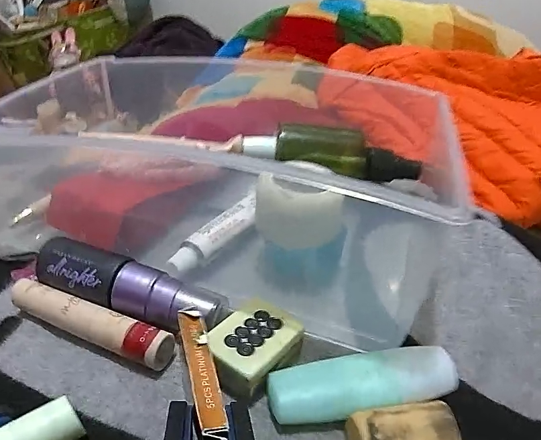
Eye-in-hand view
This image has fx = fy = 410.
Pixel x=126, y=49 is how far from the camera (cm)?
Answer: 98.6
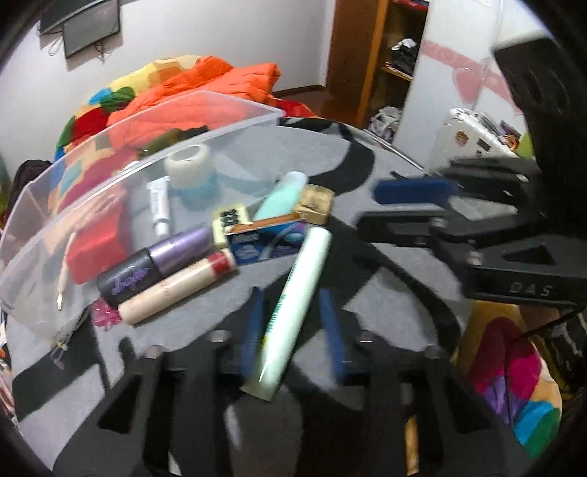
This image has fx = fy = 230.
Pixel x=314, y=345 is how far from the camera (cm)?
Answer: 10.9
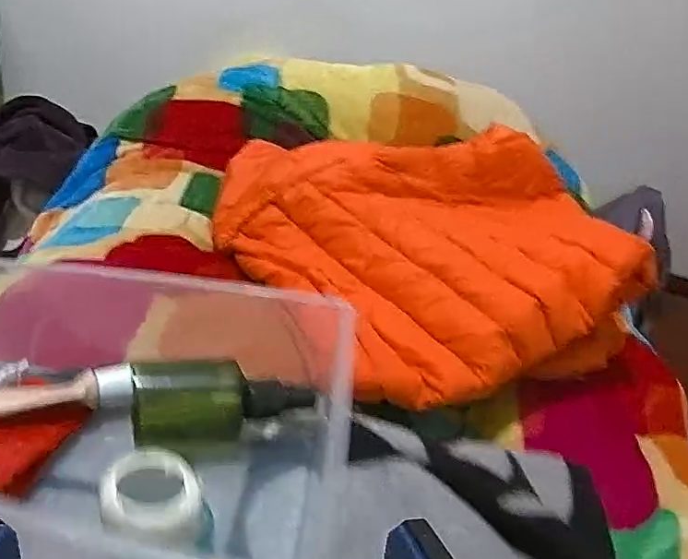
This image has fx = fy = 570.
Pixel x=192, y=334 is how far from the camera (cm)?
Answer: 28.3
